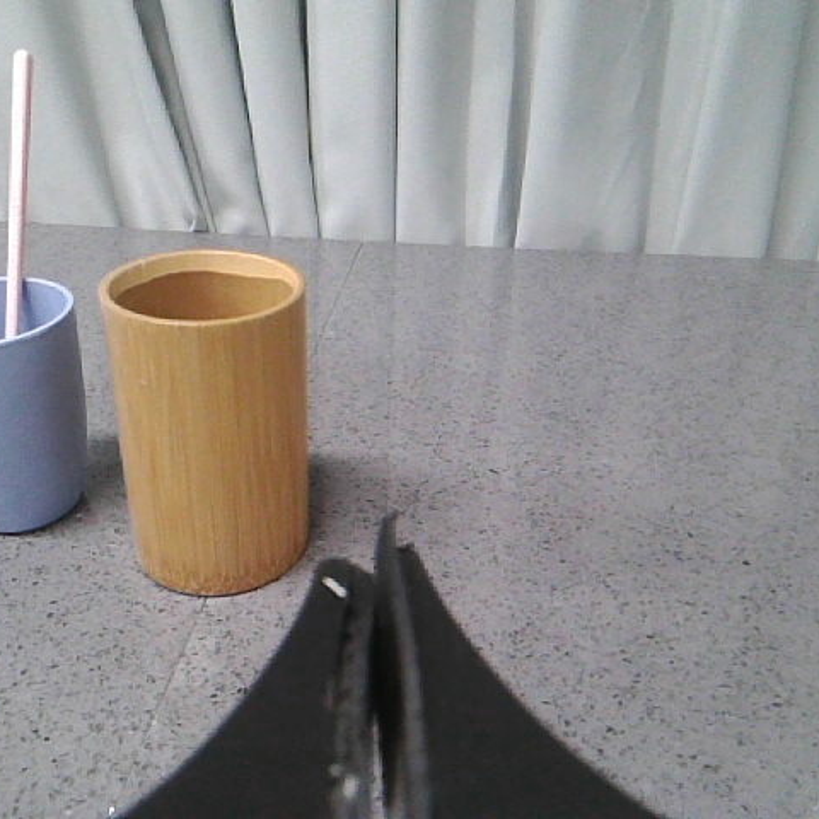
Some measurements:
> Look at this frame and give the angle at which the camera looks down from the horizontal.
~30°.
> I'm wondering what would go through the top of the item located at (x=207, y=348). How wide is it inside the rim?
~7.4 cm.
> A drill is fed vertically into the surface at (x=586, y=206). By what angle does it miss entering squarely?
~89°.
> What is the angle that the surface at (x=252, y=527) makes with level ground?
~89°.
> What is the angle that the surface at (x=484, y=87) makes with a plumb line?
~1°.
